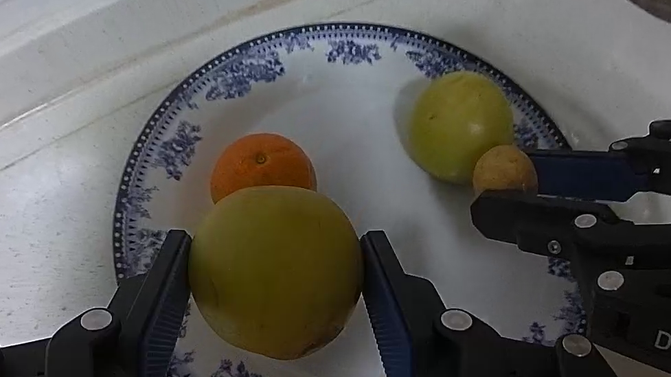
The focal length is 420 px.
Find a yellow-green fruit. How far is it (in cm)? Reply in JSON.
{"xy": [274, 256], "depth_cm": 9.2}
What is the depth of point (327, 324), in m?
0.092
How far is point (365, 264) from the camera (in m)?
0.105
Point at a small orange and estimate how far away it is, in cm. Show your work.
Position in the image: (259, 160)
Edges: (212, 170), (308, 158)
Apparent size = √((308 − 212)² + (170 − 158)²) = 97 px
Real size ≈ 3.6 cm
Depth = focal length × real size ÷ apparent size = 420 × 3.6 ÷ 97 = 15.6 cm
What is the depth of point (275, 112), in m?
0.201
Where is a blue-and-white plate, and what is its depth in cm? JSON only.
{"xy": [339, 89], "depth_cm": 21.0}
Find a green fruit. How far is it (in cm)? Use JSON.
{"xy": [461, 117], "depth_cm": 15.8}
